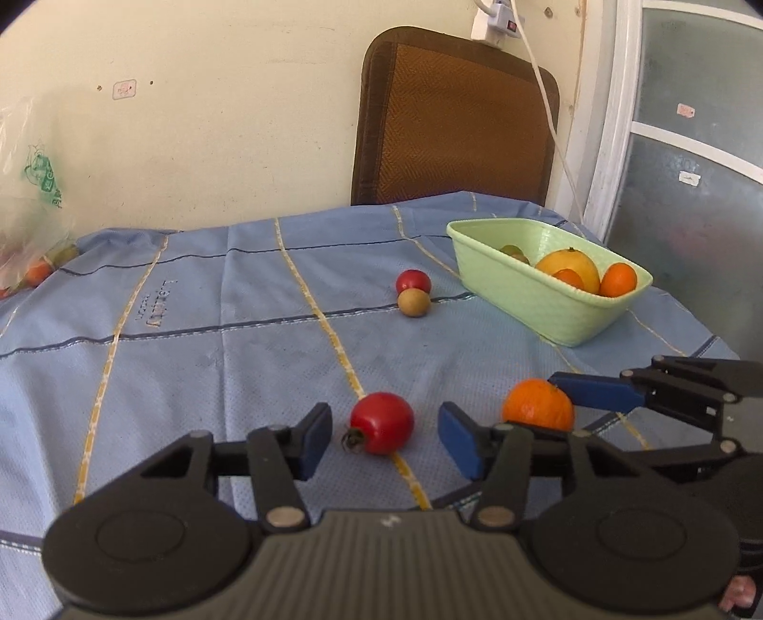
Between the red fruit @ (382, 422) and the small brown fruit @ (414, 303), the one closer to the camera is the red fruit.
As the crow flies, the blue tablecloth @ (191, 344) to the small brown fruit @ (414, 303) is sixteen centimetres.
